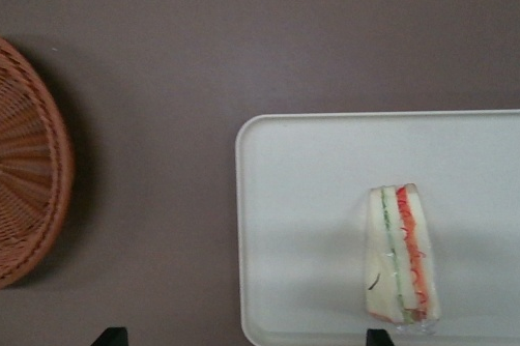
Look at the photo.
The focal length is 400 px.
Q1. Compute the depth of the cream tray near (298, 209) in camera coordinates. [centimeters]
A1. The camera is 44.5cm from the cream tray near (298, 209).

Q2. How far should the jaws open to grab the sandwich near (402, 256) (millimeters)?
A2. The sandwich near (402, 256): about 70mm.

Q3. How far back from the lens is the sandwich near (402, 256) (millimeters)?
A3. Close to 420mm.

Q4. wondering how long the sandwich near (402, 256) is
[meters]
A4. Best guess, 0.148m.

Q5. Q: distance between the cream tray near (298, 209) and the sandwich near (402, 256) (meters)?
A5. roughly 0.120m

